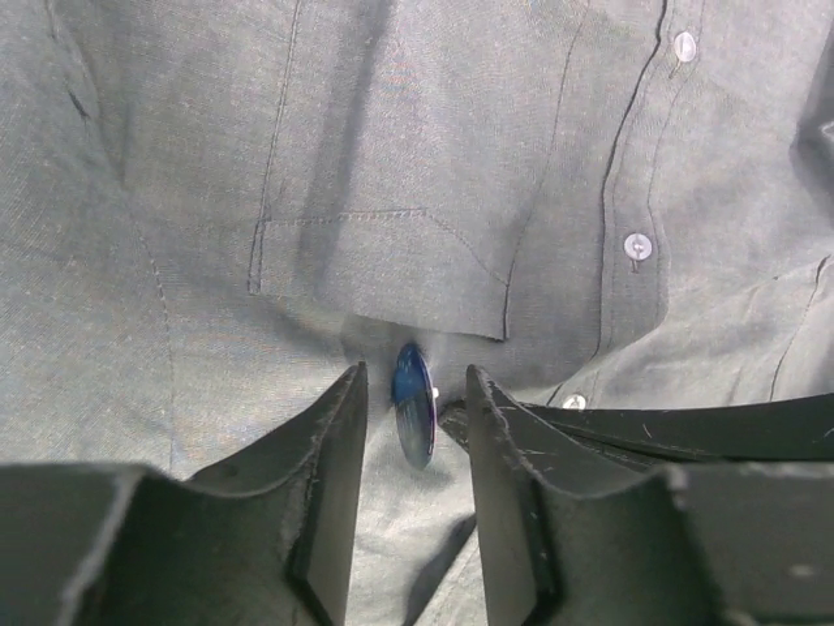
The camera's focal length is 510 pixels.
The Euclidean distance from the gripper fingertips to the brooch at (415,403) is 2.5 cm.
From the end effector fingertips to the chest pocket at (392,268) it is 3.6 cm.
